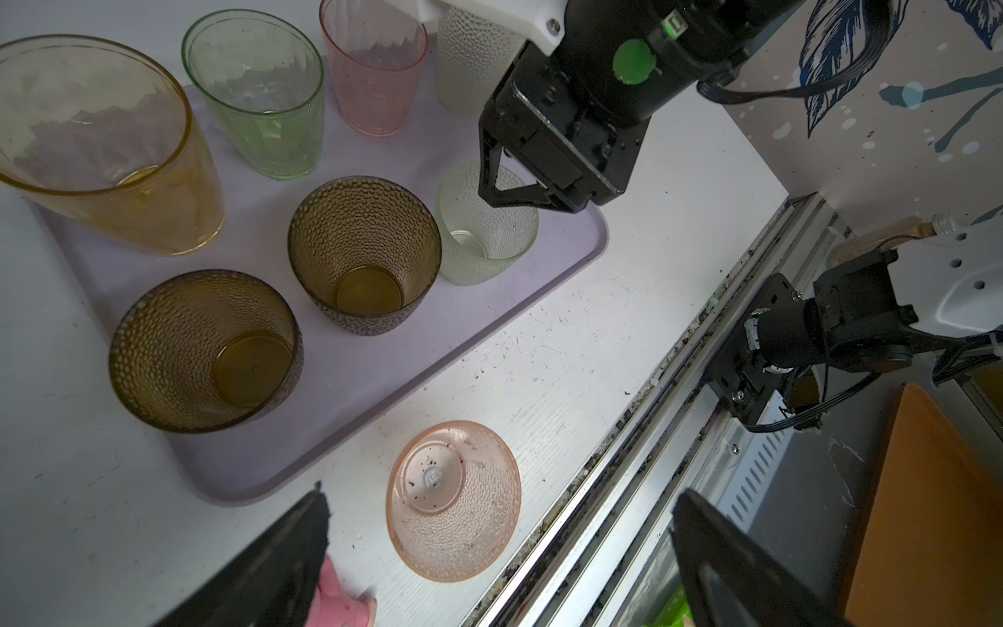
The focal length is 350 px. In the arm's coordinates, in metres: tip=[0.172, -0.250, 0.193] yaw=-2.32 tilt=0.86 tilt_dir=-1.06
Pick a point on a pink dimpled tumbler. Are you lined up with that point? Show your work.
Pink dimpled tumbler: pixel (453, 502)
Going straight down, the gripper lands at: (411, 465)
Gap right in the picture ~ 0.032 m
Gap up in the picture ~ -0.025 m
Picture right, in the arm's axes = (cos(yaw), sin(yaw)) = (cos(-2.32), sin(-2.32)) = (-0.681, -0.732)
Picture up, in the arm's axes = (-sin(yaw), cos(yaw)) = (0.732, -0.681)
Move = gap right * picture right + gap up * picture up = 0.032 * (-0.681, -0.732) + (-0.025) * (0.732, -0.681) = (-0.040, -0.006) m
Goal = tip + move = (0.172, -0.250) + (-0.040, -0.006) = (0.132, -0.256) m
Distance to move = sqrt((-0.040)**2 + (-0.006)**2) = 0.040 m
Lined up (within 0.02 m)? 0.040 >= 0.02, so no
